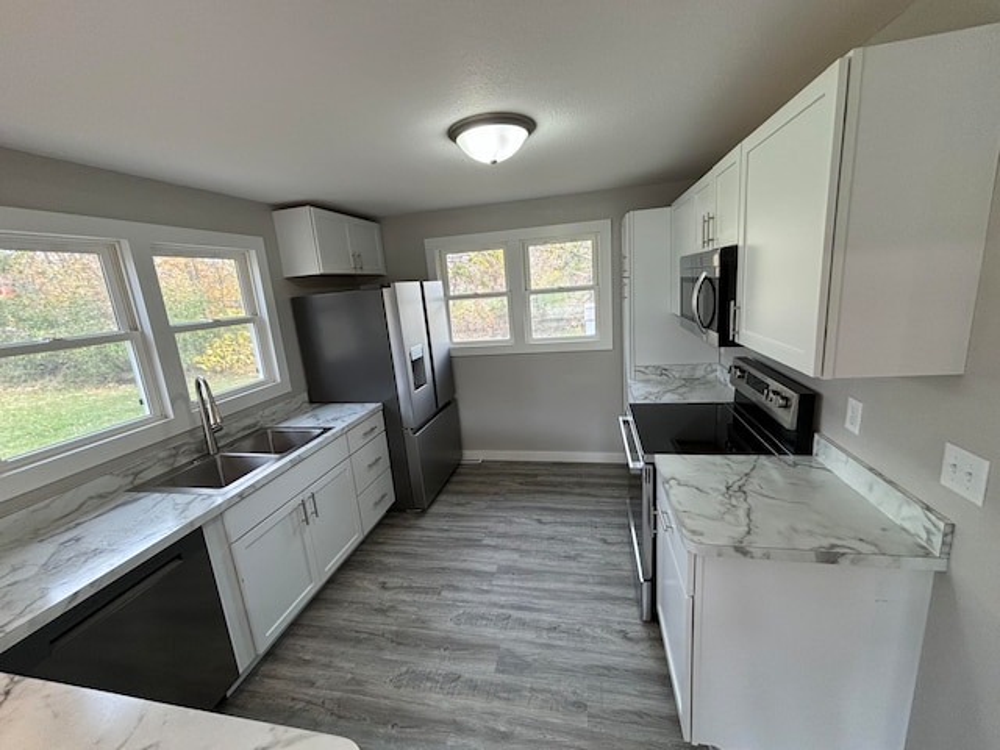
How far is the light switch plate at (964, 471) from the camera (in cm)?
100.9
